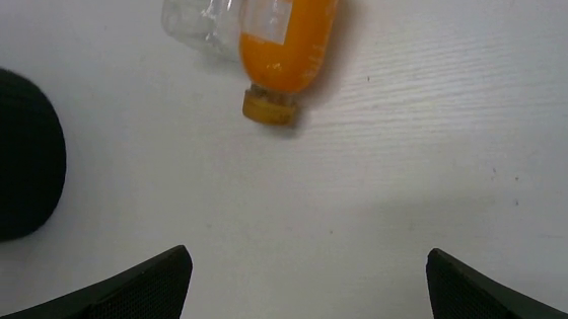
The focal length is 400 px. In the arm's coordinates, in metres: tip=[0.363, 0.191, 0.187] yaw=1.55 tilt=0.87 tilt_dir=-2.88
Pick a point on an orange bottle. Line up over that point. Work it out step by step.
Orange bottle: at (289, 6)
Where the gripper would land: (385, 221)
Offset right in the picture ~ -0.054 m
Offset up in the picture ~ 0.144 m
Picture right, in the arm's axes = (cos(yaw), sin(yaw)) = (cos(1.55), sin(1.55)) = (0.021, 1.000)
Picture up, in the arm's axes = (-sin(yaw), cos(yaw)) = (-1.000, 0.021)
Move = offset right * picture right + offset up * picture up = -0.054 * (0.021, 1.000) + 0.144 * (-1.000, 0.021) = (-0.145, -0.051) m
New position = tip + move = (0.363, 0.191) + (-0.145, -0.051) = (0.218, 0.140) m
Length of the move = sqrt((-0.145)**2 + (-0.051)**2) = 0.154 m
Lined up before moving (within 0.02 m)? 0.154 >= 0.02, so no
